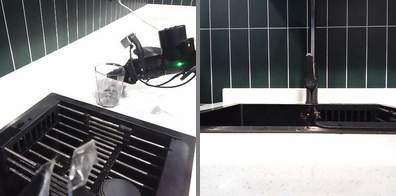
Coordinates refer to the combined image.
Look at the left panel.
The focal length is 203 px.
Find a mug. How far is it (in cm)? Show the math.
Location: (109, 85)
Edges: (109, 62), (109, 107)
Span in the image = 107 - 62 = 45 px
Actual span ≈ 11.9 cm
Depth = focal length · actual span / span in the image = 203 · 11.9 / 45 = 53.7 cm
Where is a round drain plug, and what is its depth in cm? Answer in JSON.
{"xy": [119, 189], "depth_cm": 39.8}
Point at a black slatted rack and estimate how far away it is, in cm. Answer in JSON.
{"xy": [88, 136], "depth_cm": 54.9}
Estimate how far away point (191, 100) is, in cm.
58.5
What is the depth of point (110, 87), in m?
0.531
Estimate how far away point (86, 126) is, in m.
0.548
